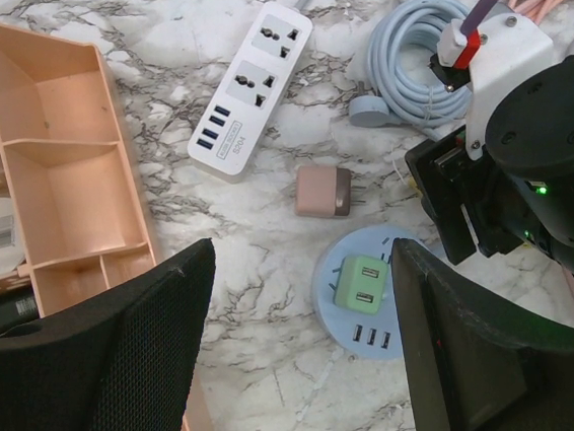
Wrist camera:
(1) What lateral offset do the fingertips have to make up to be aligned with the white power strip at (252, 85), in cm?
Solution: Roughly 5.2 centimeters to the left for the white power strip at (252, 85).
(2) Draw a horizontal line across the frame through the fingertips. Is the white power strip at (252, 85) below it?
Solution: No.
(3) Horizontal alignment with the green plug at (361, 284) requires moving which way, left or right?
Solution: Going by the photo, right.
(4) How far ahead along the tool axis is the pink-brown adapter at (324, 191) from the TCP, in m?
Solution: About 0.154 meters, forward only.
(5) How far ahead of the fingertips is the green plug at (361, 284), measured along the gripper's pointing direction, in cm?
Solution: 6.8 centimeters more.
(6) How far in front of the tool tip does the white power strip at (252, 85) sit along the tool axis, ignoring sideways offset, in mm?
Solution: About 224 millimeters.
